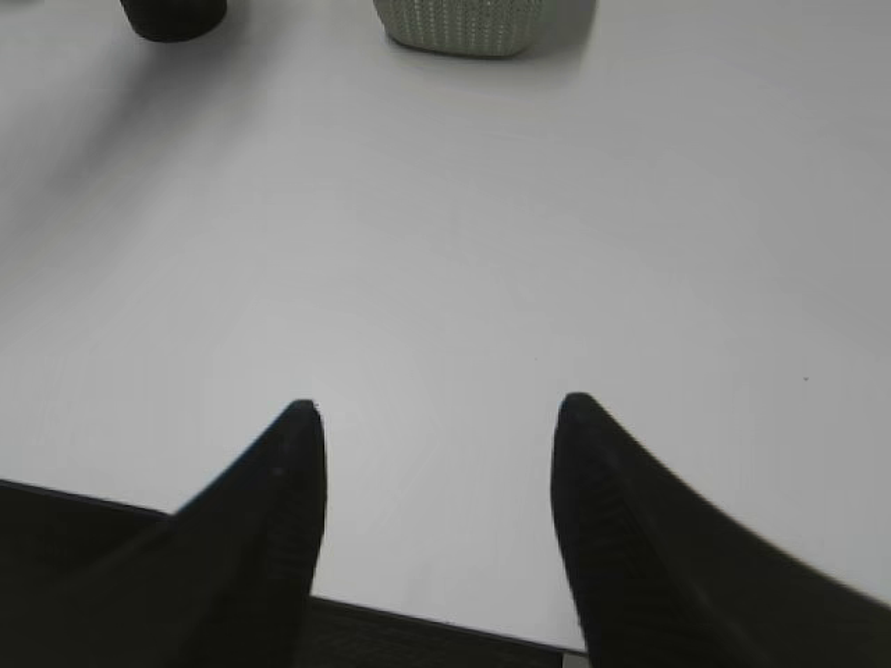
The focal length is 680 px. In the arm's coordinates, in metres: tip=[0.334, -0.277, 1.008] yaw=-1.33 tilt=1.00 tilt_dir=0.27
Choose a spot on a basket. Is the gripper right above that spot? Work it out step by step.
Basket: pixel (487, 28)
Spot straight below the gripper: (459, 632)
Offset right in the image ≈ 0.033 m
Offset up in the image ≈ 0.385 m
Image right, in the arm's axes = (cos(yaw), sin(yaw)) = (cos(-1.33), sin(-1.33)) = (0.238, -0.971)
Image up, in the arm's axes = (-sin(yaw), cos(yaw)) = (0.971, 0.238)
Move = offset right × image right + offset up × image up = 0.033 × (0.238, -0.971) + 0.385 × (0.971, 0.238) = (0.382, 0.060) m
New position = tip + move = (0.334, -0.277) + (0.382, 0.060) = (0.716, -0.217) m
Distance to move = √(0.382² + 0.060²) = 0.387 m
Lined up (within 0.02 m)? 0.387 ≥ 0.02, so no
